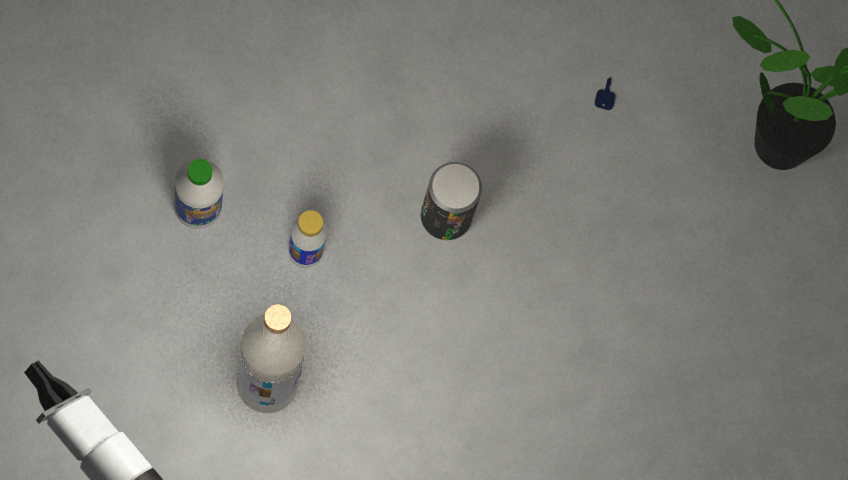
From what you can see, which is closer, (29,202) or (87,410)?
(87,410)

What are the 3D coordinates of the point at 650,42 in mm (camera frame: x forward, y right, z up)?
(3765, 296, 258)

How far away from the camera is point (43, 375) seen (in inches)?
128.63

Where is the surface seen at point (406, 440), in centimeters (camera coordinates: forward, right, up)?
(357.5, -2.2, -24.8)

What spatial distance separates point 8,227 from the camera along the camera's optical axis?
3.610 metres

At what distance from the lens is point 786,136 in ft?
11.955

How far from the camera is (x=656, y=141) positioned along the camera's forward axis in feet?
12.218

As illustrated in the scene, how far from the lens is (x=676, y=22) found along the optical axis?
12.390 ft

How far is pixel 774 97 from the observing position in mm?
3658

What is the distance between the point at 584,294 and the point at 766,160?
29.8cm

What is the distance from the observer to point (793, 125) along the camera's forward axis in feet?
11.973

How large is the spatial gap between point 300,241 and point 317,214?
44 millimetres

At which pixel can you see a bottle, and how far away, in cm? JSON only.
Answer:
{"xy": [198, 193], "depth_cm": 352.6}

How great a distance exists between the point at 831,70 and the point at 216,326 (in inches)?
32.58

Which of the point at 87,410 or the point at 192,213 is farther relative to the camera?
the point at 192,213

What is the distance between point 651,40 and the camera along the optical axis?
376.6 cm

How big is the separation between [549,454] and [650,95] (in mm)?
500
